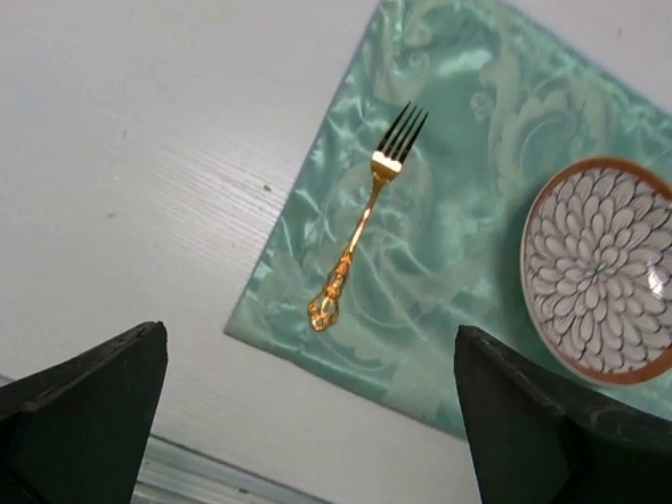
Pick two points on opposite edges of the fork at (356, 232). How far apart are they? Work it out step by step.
True span ≈ 21.4 cm
Edges: (314, 329), (413, 105)
Apparent span = √((413 − 314)² + (329 − 105)²) = 245 px
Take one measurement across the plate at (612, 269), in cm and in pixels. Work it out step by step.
True span ≈ 20.4 cm
Edges: (612, 158), (612, 383)
Apparent span = 383 − 158 = 225 px
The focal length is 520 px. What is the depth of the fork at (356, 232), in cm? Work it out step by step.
Distance = focal length × true span / apparent span = 520 × 21.4 / 245 = 45.4 cm
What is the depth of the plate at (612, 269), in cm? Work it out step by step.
Distance = focal length × true span / apparent span = 520 × 20.4 / 225 = 47.1 cm
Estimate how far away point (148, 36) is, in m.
0.41
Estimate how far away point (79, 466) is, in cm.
9.9
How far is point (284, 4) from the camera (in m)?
0.44
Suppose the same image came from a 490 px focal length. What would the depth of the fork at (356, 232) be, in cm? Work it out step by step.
Distance = focal length × true span / apparent span = 490 × 21.4 / 245 = 42.8 cm
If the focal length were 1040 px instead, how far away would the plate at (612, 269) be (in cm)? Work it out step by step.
Distance = focal length × true span / apparent span = 1040 × 20.4 / 225 = 94.3 cm
